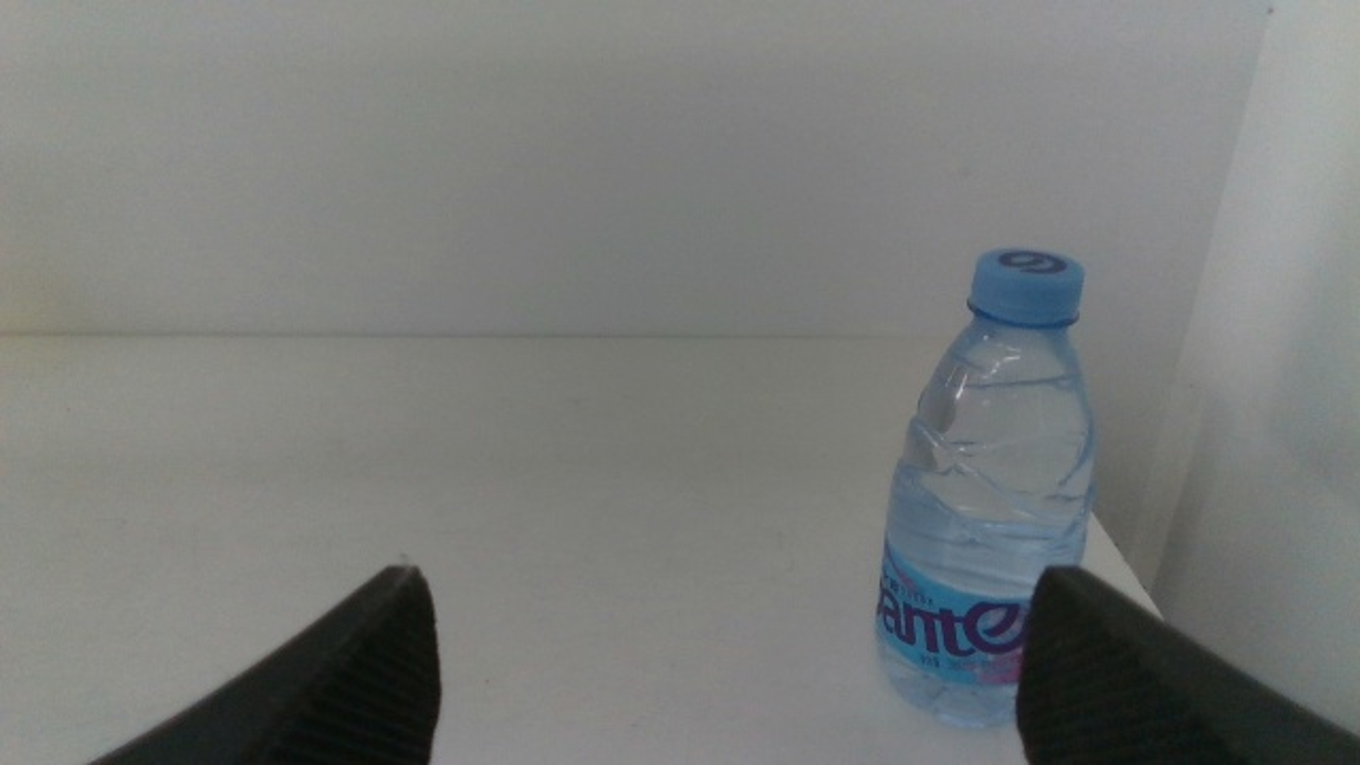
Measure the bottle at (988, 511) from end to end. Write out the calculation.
True span: about 16.3 cm
Endpoints: (955, 723), (1030, 250)
Span in pixels = sqrt((1030 - 955)^2 + (723 - 250)^2) = 479 px
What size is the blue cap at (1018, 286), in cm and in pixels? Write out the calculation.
True span: about 2.9 cm
Endpoints: (975, 279), (1079, 297)
Span in pixels = sqrt((1079 - 975)^2 + (297 - 279)^2) = 106 px
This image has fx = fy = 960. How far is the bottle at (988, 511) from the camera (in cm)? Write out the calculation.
Depth = focal length * true span / span in pixels = 960 * 16.3 / 479 = 32.7 cm
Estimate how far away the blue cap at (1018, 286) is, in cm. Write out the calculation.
Depth = focal length * true span / span in pixels = 960 * 2.9 / 106 = 26.3 cm
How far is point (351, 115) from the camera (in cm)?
58.4
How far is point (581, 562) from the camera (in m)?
0.42
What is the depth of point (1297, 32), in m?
0.52
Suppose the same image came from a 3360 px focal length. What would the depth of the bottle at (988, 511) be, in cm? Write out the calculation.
Depth = focal length * true span / span in pixels = 3360 * 16.3 / 479 = 114.3 cm
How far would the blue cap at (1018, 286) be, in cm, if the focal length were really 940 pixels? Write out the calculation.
Depth = focal length * true span / span in pixels = 940 * 2.9 / 106 = 25.7 cm
